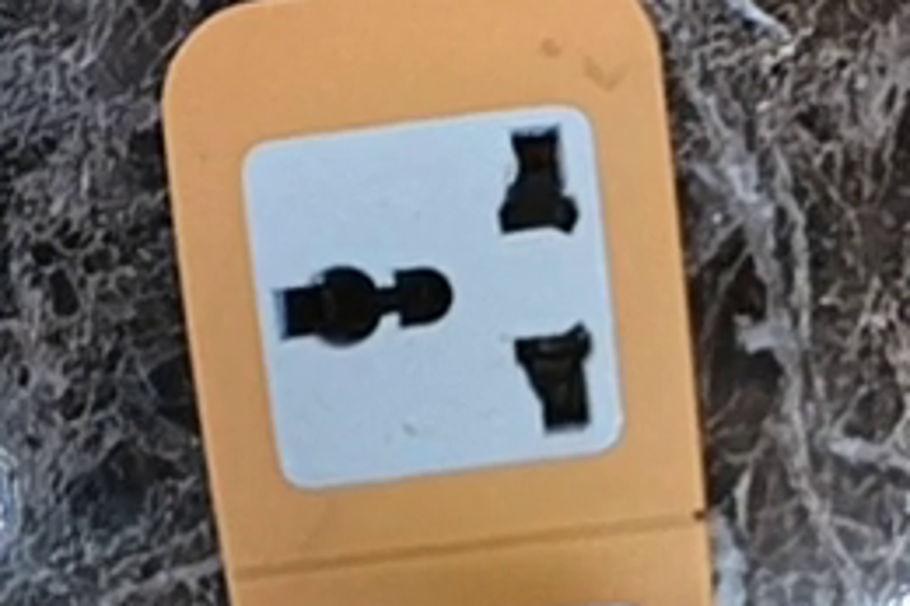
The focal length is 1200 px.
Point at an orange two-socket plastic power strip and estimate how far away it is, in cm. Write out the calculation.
Location: (537, 537)
Opposite edges: (226, 555), (702, 498)
Size in the image = sqrt((702 - 226)**2 + (555 - 498)**2) = 479 px
Physical size ~ 4.8 cm
Distance from the camera = focal length * physical size / size in the image = 1200 * 4.8 / 479 = 12.0 cm
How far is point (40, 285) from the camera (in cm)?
13.9
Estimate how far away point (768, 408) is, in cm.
14.9
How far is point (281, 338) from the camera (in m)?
0.112
